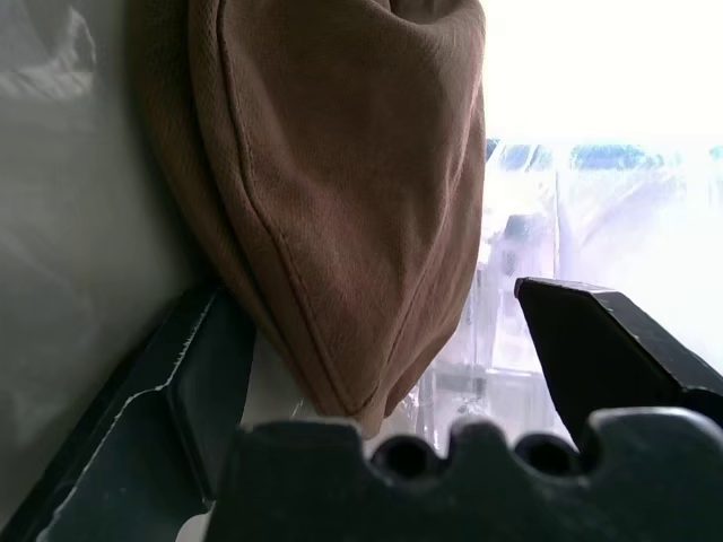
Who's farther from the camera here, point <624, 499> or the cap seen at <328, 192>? The cap seen at <328, 192>
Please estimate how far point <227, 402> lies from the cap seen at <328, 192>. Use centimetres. 4.4 centimetres
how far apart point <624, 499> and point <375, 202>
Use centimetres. 7.1 centimetres
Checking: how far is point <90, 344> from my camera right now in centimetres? 6.8 centimetres
